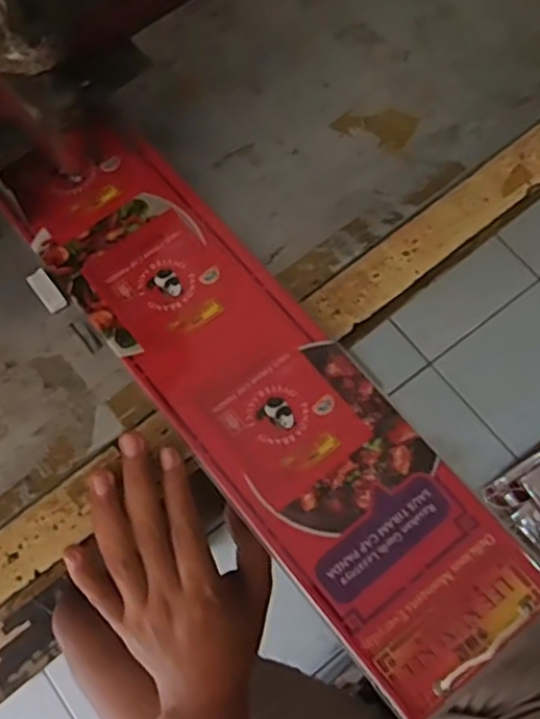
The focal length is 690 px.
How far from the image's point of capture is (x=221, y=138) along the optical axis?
0.474 meters

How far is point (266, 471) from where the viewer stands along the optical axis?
389 mm

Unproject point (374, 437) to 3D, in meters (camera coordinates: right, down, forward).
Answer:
(0.060, 0.045, 0.397)

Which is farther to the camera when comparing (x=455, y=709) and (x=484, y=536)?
(x=455, y=709)

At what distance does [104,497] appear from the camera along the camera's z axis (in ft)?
1.235

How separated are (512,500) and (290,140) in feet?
3.251

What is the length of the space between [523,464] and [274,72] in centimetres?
98.8

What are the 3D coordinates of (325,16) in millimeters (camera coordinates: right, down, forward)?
(40, -247, 513)

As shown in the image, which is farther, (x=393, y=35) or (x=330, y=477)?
(x=393, y=35)

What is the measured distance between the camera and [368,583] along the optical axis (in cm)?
36.7

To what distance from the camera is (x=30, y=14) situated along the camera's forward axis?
0.316 meters

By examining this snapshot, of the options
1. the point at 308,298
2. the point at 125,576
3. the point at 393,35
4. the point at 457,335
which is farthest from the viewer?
the point at 457,335

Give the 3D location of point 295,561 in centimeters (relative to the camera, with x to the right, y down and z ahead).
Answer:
(1.4, 10.9, 37.1)

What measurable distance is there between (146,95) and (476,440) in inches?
42.01

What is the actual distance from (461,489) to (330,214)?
0.191m

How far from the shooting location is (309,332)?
16.49 inches

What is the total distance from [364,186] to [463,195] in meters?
0.065

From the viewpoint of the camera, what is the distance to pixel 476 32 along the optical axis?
51.0cm

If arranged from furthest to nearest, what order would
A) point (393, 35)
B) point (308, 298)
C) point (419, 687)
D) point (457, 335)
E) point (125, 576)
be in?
point (457, 335), point (393, 35), point (308, 298), point (125, 576), point (419, 687)

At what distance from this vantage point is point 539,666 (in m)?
0.520

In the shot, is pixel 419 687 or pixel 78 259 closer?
pixel 419 687

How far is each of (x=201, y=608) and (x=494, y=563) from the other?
0.542 feet

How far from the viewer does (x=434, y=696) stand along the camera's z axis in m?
0.348
